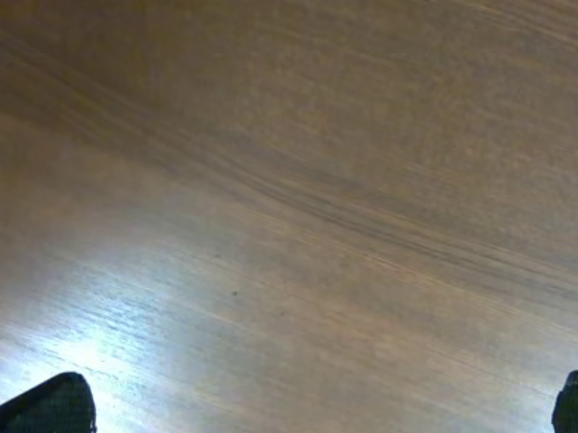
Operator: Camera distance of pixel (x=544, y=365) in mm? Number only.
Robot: 335
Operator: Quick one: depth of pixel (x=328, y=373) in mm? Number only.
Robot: 379
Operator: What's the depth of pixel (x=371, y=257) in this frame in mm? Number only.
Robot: 354
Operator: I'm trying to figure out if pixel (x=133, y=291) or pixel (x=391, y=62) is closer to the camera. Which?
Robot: pixel (x=391, y=62)
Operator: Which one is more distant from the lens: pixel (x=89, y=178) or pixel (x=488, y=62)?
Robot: pixel (x=89, y=178)
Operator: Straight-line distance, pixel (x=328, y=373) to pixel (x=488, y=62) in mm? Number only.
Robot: 259
